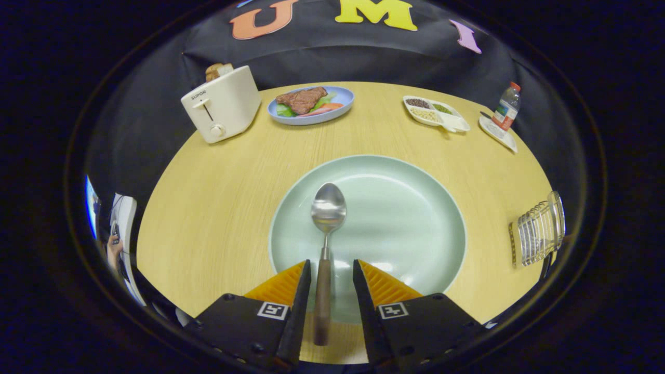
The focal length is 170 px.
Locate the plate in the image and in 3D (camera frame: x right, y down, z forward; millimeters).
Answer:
[415, 217], at (90, 35, 174)

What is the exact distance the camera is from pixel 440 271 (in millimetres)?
127

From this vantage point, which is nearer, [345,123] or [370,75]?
[345,123]

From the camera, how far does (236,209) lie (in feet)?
0.629

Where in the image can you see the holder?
[537, 231]

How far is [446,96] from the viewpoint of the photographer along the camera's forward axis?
0.429 meters

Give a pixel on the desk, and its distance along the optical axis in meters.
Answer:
(208, 208), 0.192 meters

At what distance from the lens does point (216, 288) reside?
123 mm

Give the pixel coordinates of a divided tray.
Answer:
(435, 113)

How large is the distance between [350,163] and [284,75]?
0.678 m

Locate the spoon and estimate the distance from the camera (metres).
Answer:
(327, 228), 0.165 metres

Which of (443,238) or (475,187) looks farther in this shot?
(475,187)

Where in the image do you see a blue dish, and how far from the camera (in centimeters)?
[344,97], 34.9 centimeters

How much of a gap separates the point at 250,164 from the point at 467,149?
0.414 metres

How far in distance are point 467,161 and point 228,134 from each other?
473 mm

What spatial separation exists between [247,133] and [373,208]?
30.5cm

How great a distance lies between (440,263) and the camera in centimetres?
13.6

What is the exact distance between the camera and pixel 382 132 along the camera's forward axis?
28.0 centimetres

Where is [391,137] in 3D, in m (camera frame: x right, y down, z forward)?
(0.097, -0.109, 0.271)

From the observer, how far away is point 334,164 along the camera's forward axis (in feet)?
0.664

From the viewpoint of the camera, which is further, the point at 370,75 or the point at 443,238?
the point at 370,75

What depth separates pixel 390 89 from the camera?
443 mm

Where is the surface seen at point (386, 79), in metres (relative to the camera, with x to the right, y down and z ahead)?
(0.224, -0.577, 0.563)
